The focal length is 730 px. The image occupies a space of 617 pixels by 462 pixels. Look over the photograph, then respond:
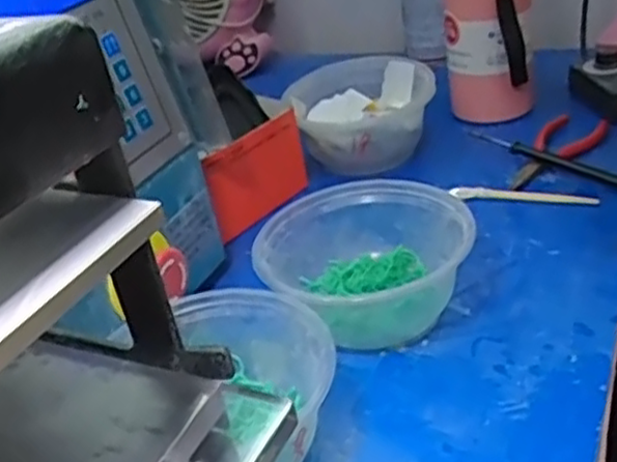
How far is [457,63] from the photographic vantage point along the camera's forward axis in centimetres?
67.5

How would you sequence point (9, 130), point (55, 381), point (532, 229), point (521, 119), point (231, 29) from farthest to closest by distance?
point (231, 29) → point (521, 119) → point (532, 229) → point (55, 381) → point (9, 130)

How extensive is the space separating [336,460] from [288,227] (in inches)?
6.59

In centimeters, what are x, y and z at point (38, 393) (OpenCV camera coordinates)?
(-8.7, 5.2, 23.4)

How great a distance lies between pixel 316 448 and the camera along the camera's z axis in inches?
15.48

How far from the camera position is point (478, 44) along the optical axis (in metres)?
0.645

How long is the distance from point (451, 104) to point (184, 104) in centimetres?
30.2

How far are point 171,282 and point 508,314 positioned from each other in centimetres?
21.1

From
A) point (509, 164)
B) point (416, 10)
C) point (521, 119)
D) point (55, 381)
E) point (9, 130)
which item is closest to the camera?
point (9, 130)

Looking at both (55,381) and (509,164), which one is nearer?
(55,381)

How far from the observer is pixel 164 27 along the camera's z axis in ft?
1.588

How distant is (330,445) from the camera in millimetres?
392

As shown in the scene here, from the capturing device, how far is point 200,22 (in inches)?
35.15

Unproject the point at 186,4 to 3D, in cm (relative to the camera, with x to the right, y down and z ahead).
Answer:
(-14.7, -27.2, 87.6)

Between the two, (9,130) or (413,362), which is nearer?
(9,130)

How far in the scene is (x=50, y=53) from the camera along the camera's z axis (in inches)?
6.42

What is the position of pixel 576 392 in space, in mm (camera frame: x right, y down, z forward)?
(144, 87, 392)

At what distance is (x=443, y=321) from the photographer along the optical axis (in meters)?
0.463

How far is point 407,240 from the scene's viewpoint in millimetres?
515

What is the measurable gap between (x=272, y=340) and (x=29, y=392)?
0.215m

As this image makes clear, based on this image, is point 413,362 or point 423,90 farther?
point 423,90

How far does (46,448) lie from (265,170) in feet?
1.322

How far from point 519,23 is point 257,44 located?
368 mm
